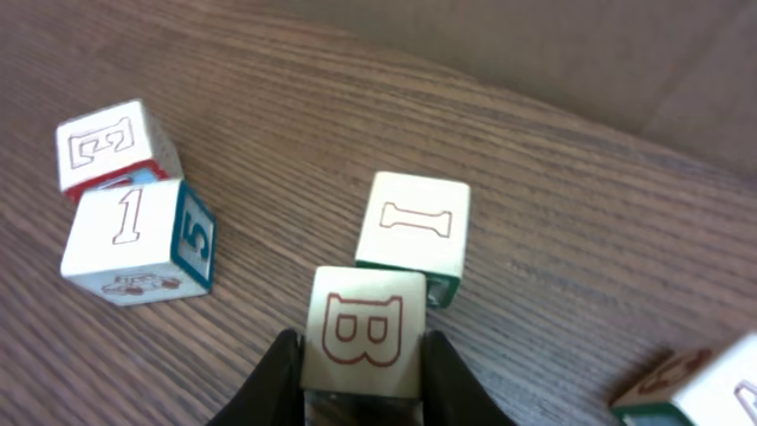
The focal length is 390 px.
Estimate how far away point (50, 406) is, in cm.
11.6
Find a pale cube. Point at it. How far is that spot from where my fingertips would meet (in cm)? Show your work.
Where the fingertips would meet: at (374, 352), depth: about 9.5 cm
Pale cube: at (140, 247), depth: about 10.9 cm
Forward = object depth - fingertip depth = 10.9 - 9.5 = 1.4 cm
Right of the fingertips: about -6.7 cm
Down from the fingertips: about -2.4 cm
Straight-line distance = sqrt(forward^2 + right^2 + down^2) = sqrt(1.4^2 + (-6.7)^2 + (-2.4)^2) = 7.3 cm
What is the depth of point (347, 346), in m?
0.090
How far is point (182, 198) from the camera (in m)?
0.121
